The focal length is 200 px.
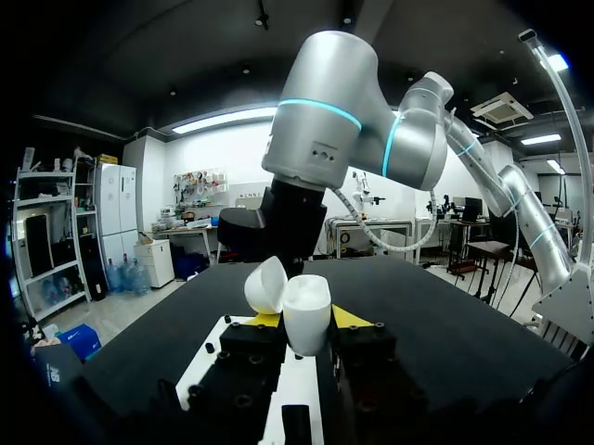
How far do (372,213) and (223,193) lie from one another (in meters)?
2.47

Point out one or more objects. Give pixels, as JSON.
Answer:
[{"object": "earbud case", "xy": [308, 313]}]

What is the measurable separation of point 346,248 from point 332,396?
2839 millimetres

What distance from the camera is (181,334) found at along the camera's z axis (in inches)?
9.43

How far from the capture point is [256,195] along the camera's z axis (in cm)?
300.1

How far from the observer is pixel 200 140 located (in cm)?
291.6

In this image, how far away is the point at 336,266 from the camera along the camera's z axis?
0.60m

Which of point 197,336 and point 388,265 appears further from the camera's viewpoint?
point 388,265

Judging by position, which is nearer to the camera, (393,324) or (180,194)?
(393,324)

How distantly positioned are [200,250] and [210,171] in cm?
136.3

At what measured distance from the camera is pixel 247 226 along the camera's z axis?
18.7cm

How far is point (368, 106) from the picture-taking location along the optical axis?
0.16m

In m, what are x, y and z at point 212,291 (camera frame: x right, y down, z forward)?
(-0.241, 0.142, 0.421)

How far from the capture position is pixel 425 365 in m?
0.17

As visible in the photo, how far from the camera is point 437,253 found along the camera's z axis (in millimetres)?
3117

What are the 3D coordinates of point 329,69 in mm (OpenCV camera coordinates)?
(18, -157, 137)

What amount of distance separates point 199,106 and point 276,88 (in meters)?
1.33

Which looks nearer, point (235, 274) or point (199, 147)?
point (235, 274)
